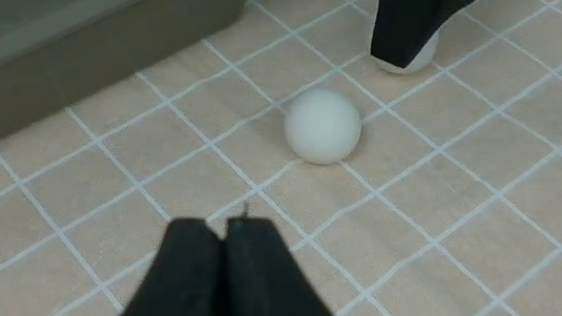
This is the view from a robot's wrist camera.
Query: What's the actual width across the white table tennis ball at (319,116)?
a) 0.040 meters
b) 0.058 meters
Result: a
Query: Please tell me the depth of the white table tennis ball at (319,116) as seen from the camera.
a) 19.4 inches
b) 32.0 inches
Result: a
